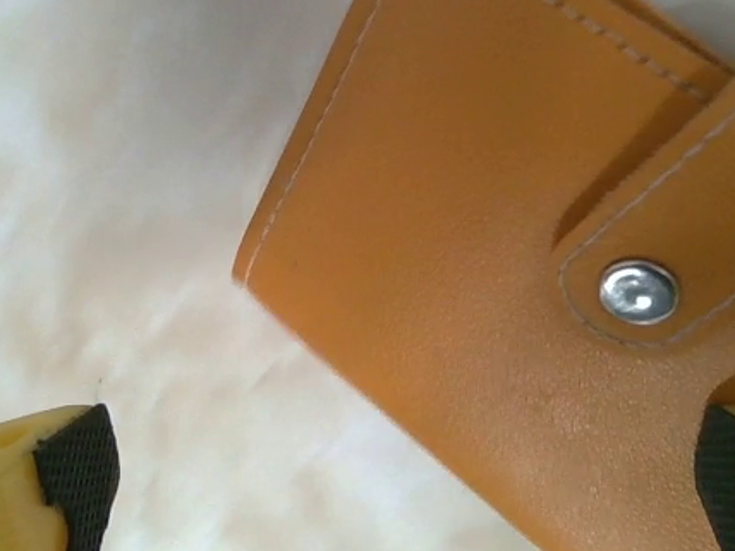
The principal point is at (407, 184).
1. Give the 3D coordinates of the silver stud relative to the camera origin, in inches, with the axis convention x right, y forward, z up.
(1.2, 3.5, -0.6)
